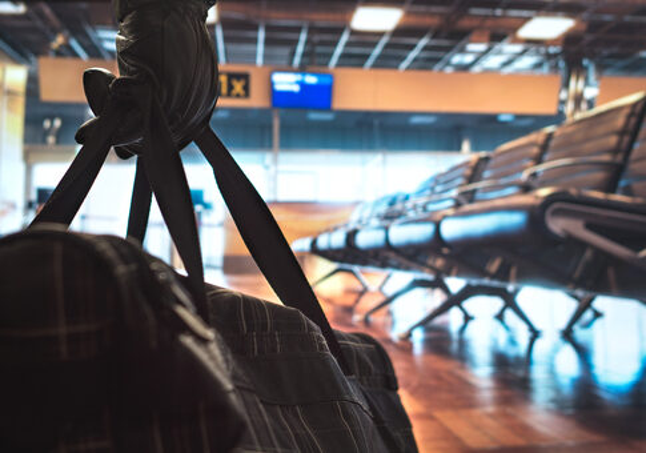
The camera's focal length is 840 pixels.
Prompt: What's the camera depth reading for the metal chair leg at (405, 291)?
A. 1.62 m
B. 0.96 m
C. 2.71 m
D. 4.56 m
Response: D

